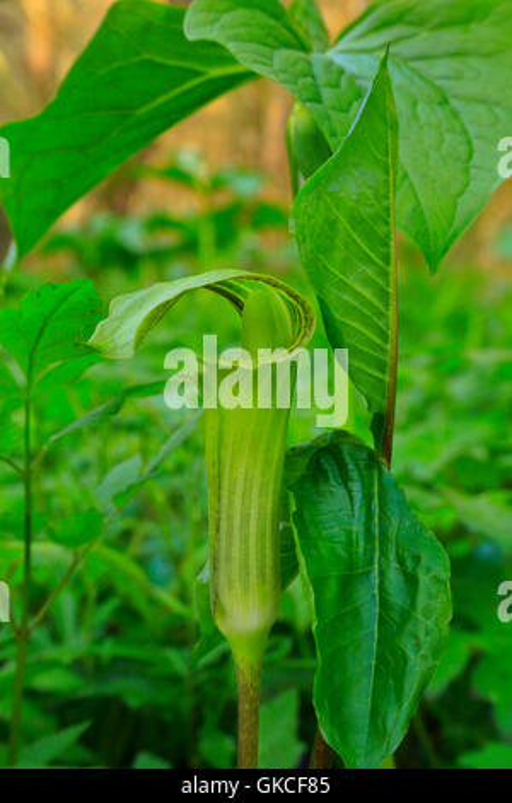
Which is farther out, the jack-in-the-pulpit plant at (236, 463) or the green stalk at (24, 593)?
the green stalk
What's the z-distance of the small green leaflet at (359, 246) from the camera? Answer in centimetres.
27.2 centimetres
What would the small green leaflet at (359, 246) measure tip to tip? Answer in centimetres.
8.5 centimetres
